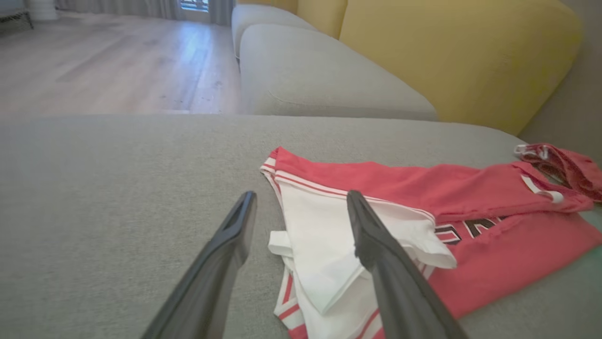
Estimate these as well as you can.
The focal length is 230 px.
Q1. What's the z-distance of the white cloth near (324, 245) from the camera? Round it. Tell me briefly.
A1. 18 centimetres, roughly.

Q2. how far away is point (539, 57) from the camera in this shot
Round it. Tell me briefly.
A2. Maybe 57 centimetres.

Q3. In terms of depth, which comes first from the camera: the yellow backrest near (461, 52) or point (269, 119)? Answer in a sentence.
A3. That would be point (269, 119).

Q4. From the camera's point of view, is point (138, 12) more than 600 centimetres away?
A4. No

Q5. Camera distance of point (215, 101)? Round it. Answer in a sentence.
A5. That's 124 centimetres.

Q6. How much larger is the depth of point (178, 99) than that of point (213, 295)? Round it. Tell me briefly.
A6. Just about 113 centimetres.

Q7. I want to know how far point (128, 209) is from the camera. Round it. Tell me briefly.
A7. About 20 centimetres.

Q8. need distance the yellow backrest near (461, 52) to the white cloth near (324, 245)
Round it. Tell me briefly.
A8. Just about 80 centimetres.

